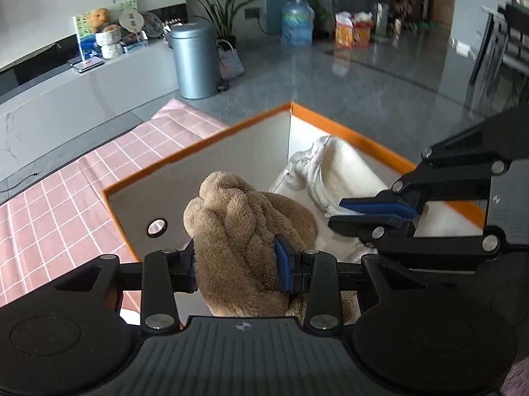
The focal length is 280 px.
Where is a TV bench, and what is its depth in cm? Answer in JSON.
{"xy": [35, 103], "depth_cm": 103.5}
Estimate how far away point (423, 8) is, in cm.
365.3
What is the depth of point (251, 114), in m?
1.347
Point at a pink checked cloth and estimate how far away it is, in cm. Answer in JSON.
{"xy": [54, 208], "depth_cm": 31.8}
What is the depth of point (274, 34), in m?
2.227
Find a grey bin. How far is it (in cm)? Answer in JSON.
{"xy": [194, 60], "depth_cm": 134.5}
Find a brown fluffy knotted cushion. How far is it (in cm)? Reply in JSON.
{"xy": [241, 223], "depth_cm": 12.3}
